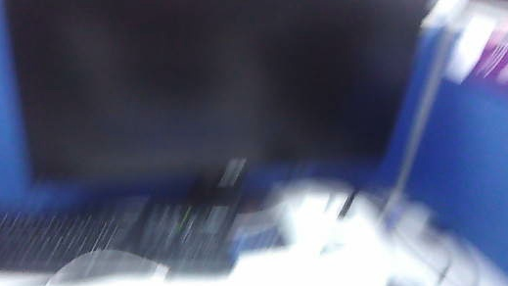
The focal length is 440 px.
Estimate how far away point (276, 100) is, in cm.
68.1
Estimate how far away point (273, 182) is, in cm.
97.5
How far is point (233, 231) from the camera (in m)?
0.812
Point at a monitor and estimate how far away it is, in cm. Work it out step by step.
Pixel: (171, 66)
Endpoints: (14, 58), (402, 97)
Size in the image = √((402 − 14)² + (97 − 58)²) = 390 px
Physical size ≈ 58.3 cm
Depth = focal length × physical size / size in the image = 440 × 58.3 / 390 = 65.8 cm
